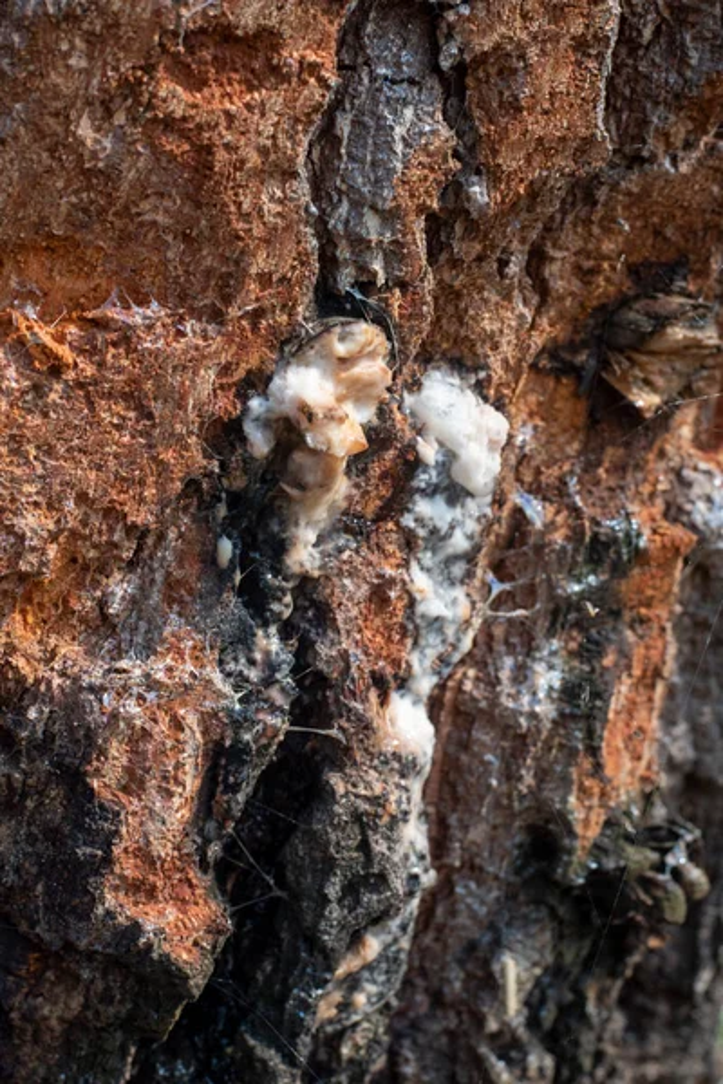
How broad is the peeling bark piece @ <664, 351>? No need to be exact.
1 inch

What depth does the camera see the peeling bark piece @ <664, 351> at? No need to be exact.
15 inches

